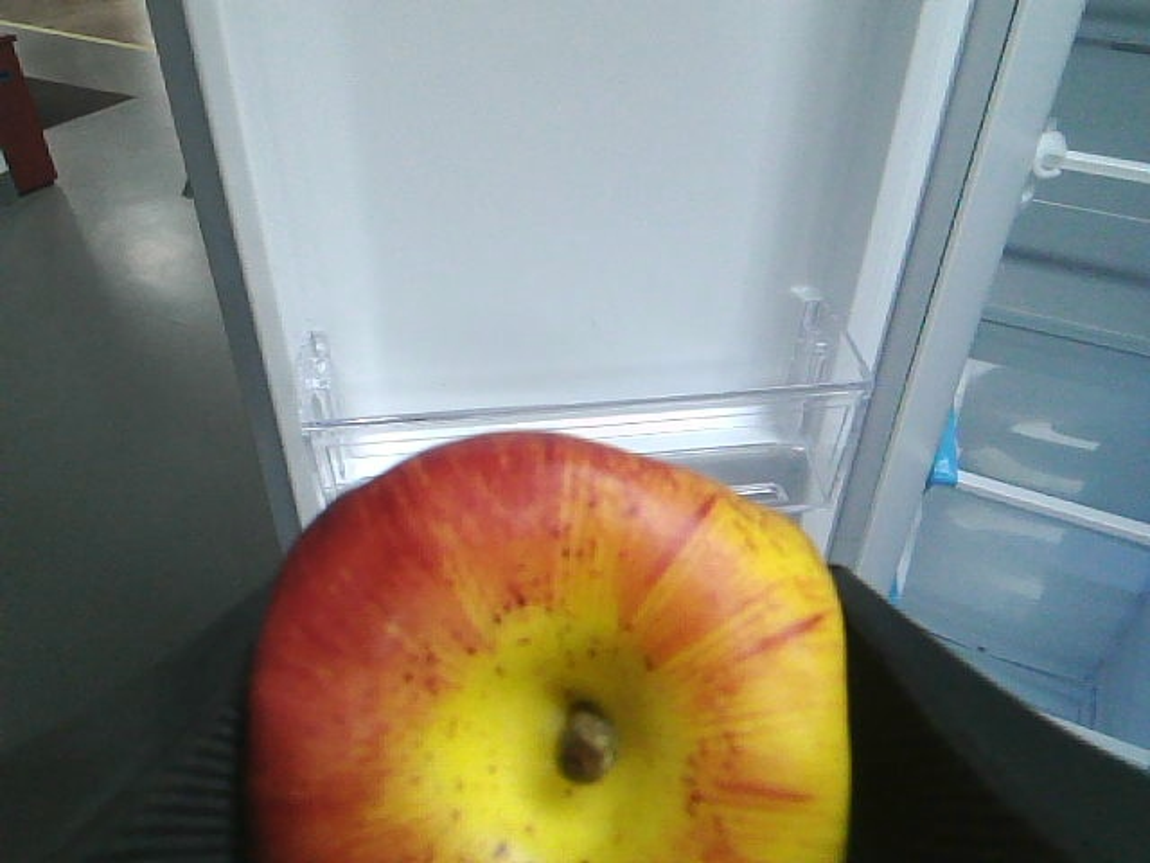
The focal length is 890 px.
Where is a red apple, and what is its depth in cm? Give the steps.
Position in the image: (548, 667)
Edges: (259, 648), (841, 648)
Size in pixels = 841 - 259 = 582 px
Physical size ≈ 5.7 cm
Depth = focal length × physical size / size in pixels = 890 × 5.7 / 582 = 8.7 cm
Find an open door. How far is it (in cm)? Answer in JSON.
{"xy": [575, 200], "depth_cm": 45.6}
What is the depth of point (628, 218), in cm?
46.6
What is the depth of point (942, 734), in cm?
7.6
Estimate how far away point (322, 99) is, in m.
0.40
